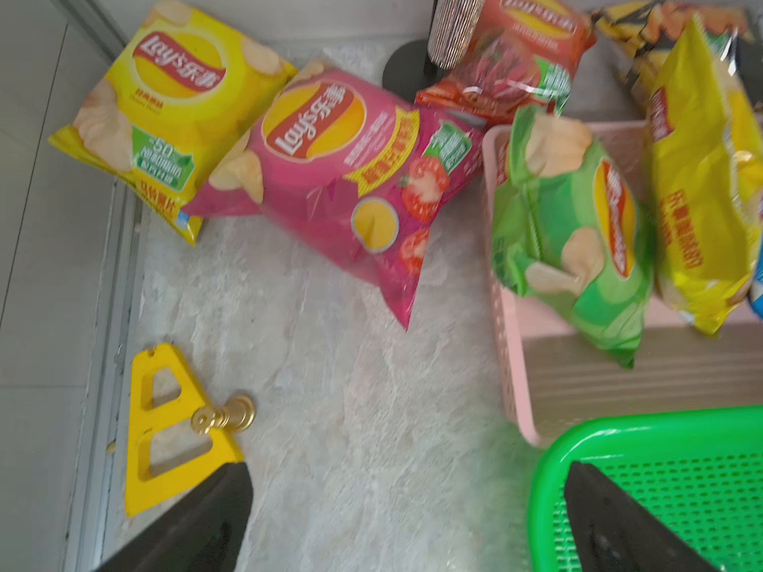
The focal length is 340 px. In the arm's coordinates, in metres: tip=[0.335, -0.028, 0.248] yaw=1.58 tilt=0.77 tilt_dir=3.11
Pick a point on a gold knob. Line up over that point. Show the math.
Gold knob: pixel (234, 415)
Going straight down, the gripper lands at: (400, 414)
Offset right in the picture ≈ -0.146 m
Offset up in the picture ≈ -0.001 m
Picture right, in the arm's axes = (cos(yaw), sin(yaw)) = (cos(1.58), sin(1.58)) = (-0.009, 1.000)
Picture up, in the arm's axes = (-sin(yaw), cos(yaw)) = (-1.000, -0.009)
Move = offset right × picture right + offset up × picture up = -0.146 × (-0.009, 1.000) + (-0.001) × (-1.000, -0.009) = (0.002, -0.146) m
New position = tip + move = (0.335, -0.028) + (0.002, -0.146) = (0.337, -0.174) m
Length of the move = √(0.002² + (-0.146)²) = 0.146 m
Lined up already (within 0.02 m)? 0.146 ≥ 0.02, so no
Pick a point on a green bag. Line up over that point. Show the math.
Green bag: pixel (573, 252)
Going straight down, the gripper lands at: (400, 414)
Offset right in the picture ≈ 0.107 m
Offset up in the picture ≈ 0.097 m
Picture right, in the arm's axes = (cos(yaw), sin(yaw)) = (cos(1.58), sin(1.58)) = (-0.009, 1.000)
Picture up, in the arm's axes = (-sin(yaw), cos(yaw)) = (-1.000, -0.009)
Move = offset right × picture right + offset up × picture up = 0.107 × (-0.009, 1.000) + 0.097 × (-1.000, -0.009) = (-0.098, 0.106) m
New position = tip + move = (0.335, -0.028) + (-0.098, 0.106) = (0.237, 0.078) m
Length of the move = √((-0.098)² + 0.106²) = 0.144 m
Lined up already (within 0.02 m)? 0.144 ≥ 0.02, so no
